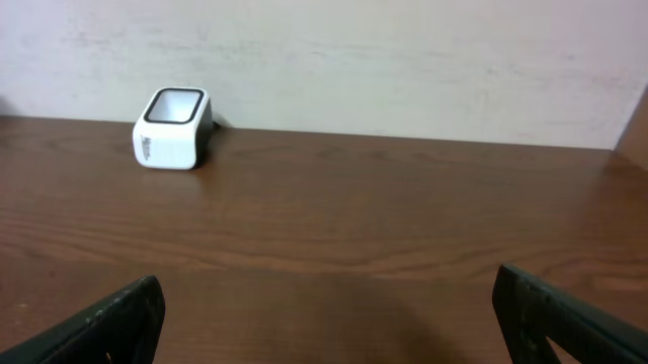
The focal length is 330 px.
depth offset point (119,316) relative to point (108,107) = -19.9 inches
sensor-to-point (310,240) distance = 14.2 inches
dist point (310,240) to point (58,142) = 18.1 inches
